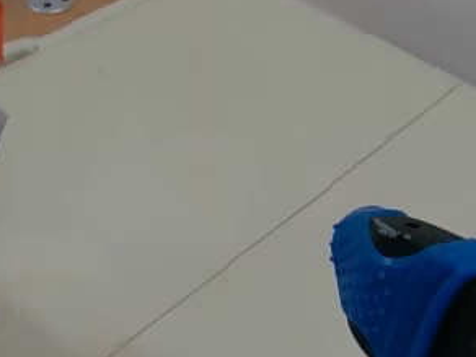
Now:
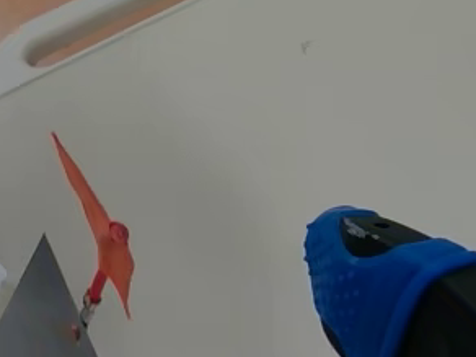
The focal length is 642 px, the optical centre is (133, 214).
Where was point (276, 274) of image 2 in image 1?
[96, 181]
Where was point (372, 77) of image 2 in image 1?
[140, 83]
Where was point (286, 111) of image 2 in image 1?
[92, 105]
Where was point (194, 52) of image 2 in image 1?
[34, 83]
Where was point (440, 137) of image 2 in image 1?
[181, 106]
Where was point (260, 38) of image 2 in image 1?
[73, 72]
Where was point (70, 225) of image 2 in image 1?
out of view
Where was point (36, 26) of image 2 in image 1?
out of view
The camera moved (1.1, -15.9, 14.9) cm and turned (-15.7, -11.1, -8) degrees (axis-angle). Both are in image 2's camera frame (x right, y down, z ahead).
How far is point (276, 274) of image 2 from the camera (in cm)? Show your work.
Same point in image 1: (96, 181)
Lens distortion: small
With the camera's turn undone = (96, 181) rotated by (15.7, 11.1, 8) degrees = (241, 0)
Shift in y = 0 − 274 = -274 px
Pixels from centre = 0 − 214 = -214 px
Depth = (focal length × move down − pixels from centre × move ahead) ÷ shift = (642 × (-15.9) − (-214) × 14.9) ÷ (-274) = (-10207.8 − (-3188.6)) ÷ (-274) = -7019.2 ÷ (-274) = 25.6 cm
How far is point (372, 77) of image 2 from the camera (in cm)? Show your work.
Same point in image 1: (140, 83)
Lens distortion: small
With the camera's turn undone = (140, 83) rotated by (15.7, 11.1, 8) degrees = (308, -111)
Shift in y = -111 − 77 = -188 px
Pixels from centre = -111 − 214 = -325 px
Depth = (focal length × move down − pixels from centre × move ahead) ÷ shift = (642 × (-15.9) − (-325) × 14.9) ÷ (-188) = (-10207.8 − (-4842.5)) ÷ (-188) = -5365.3 ÷ (-188) = 28.5 cm
